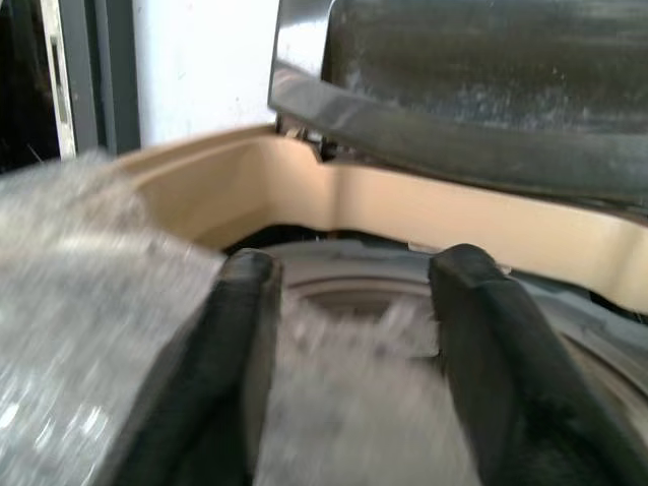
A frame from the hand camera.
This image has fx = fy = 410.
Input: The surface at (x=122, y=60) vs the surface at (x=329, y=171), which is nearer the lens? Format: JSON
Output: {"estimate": "surface at (x=329, y=171)"}
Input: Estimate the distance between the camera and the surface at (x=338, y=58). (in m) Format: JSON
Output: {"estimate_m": 0.391}
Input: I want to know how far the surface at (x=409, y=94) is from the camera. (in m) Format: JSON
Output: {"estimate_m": 0.378}
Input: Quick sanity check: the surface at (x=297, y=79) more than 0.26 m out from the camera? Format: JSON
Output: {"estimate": true}
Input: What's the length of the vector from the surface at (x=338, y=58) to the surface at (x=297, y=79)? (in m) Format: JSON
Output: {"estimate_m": 0.049}
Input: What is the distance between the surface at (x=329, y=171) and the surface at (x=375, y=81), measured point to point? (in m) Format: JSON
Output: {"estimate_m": 0.097}
